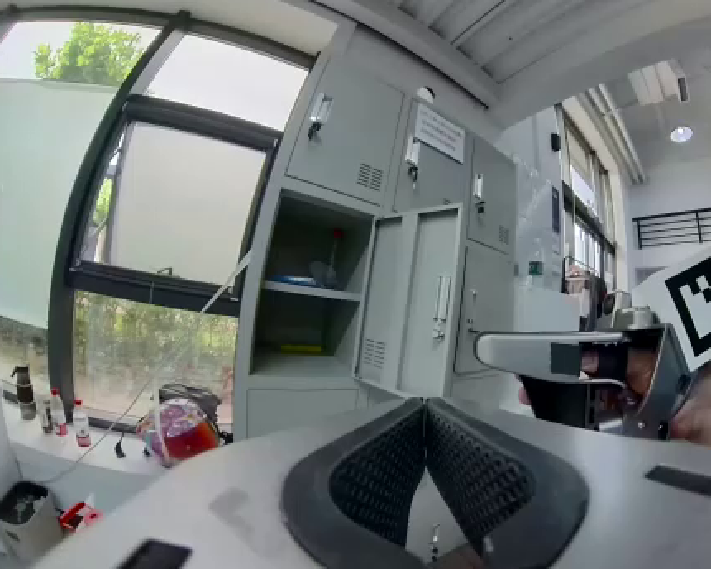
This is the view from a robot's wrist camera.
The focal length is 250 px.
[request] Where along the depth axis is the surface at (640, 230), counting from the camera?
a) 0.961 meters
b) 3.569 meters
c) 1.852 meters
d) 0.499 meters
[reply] b) 3.569 meters
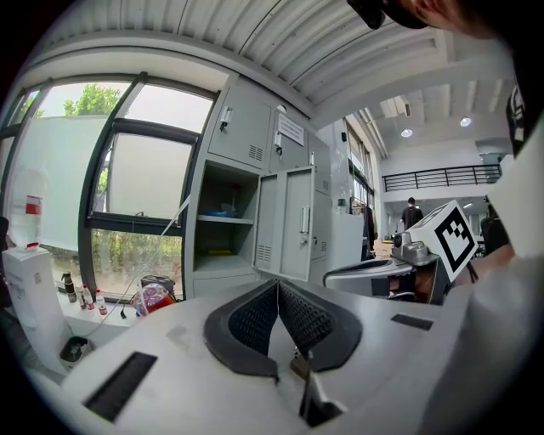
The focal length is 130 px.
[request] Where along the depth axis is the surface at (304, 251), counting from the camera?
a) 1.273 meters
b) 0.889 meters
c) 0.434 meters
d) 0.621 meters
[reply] c) 0.434 meters
